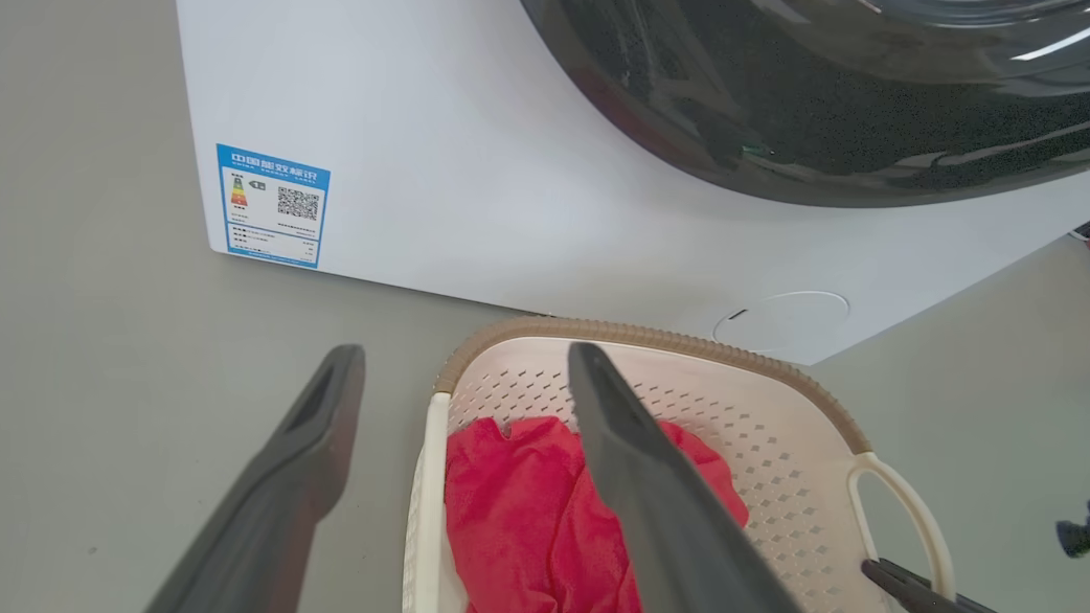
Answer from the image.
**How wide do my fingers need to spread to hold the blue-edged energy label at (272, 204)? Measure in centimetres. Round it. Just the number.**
7

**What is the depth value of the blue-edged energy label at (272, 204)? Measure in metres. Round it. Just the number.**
0.38

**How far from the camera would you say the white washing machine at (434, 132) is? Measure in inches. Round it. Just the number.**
13

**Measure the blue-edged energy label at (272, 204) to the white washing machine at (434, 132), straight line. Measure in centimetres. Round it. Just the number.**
14

